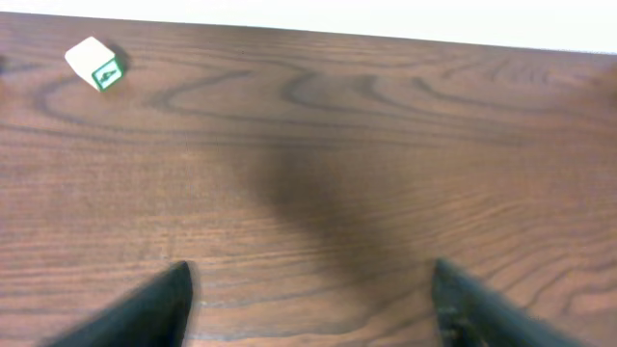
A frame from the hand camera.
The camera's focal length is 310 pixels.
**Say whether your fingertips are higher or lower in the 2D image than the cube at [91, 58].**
In the 2D image, the fingertips appear lower than the cube at [91, 58].

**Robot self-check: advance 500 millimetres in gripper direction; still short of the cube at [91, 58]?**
No

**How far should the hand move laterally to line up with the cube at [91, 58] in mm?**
Laterally, the cube at [91, 58] lies away from the gripper tips by 199 millimetres to the left.

